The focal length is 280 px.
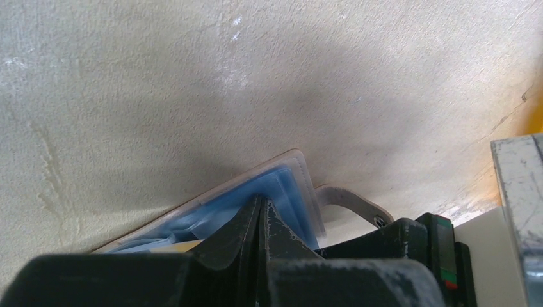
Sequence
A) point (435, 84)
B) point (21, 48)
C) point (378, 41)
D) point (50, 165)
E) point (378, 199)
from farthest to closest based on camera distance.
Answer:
1. point (378, 199)
2. point (435, 84)
3. point (378, 41)
4. point (50, 165)
5. point (21, 48)

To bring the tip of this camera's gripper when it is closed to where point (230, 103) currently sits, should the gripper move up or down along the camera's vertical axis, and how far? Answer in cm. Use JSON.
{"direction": "up", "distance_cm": 4.6}

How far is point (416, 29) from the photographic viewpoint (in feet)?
0.41

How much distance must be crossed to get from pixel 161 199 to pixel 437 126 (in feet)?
0.57

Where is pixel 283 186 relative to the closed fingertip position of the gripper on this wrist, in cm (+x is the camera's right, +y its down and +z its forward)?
(1.2, -0.7, 0.4)

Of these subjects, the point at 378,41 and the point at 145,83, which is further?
the point at 378,41

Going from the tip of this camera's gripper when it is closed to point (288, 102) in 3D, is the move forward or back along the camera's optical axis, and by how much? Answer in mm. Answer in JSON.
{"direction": "back", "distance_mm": 24}

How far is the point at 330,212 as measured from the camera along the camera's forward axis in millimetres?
199

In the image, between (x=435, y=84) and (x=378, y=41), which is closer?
(x=378, y=41)

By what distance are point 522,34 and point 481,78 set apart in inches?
1.15

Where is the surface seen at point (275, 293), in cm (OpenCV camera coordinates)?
(0.0, 1.5, 3.0)

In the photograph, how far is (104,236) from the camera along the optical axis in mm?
131

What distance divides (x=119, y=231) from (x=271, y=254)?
9.7cm

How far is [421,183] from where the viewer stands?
0.728ft

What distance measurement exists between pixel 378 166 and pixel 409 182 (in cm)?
4.9

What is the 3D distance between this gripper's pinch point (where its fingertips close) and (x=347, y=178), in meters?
0.06

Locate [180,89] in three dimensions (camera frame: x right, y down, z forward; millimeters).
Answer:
(-36, -25, 102)

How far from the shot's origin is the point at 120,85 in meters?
0.09

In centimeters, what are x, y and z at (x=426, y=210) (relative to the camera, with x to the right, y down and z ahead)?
(14.4, 5.2, 26.0)

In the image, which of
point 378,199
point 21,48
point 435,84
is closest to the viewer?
point 21,48

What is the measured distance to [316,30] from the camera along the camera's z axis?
0.355 feet

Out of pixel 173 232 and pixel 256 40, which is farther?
pixel 173 232

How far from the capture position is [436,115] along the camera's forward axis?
17.3 cm

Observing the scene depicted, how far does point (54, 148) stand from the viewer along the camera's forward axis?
0.321 feet

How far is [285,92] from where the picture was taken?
12.1 cm

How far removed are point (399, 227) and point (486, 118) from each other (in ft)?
0.48

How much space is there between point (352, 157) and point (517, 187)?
103 mm
